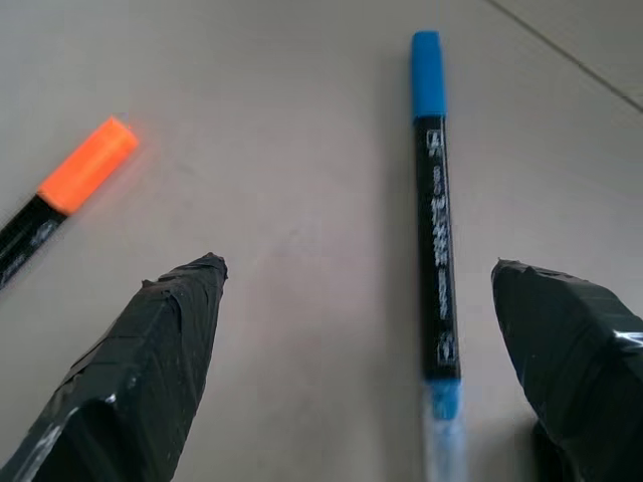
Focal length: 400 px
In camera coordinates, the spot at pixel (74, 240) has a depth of 124 mm.
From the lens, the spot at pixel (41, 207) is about 126 mm away.
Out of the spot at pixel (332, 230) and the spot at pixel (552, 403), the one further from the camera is the spot at pixel (332, 230).
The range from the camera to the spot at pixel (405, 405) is 114 mm.
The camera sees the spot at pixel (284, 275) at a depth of 123 mm.
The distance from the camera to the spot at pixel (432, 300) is 118 mm.
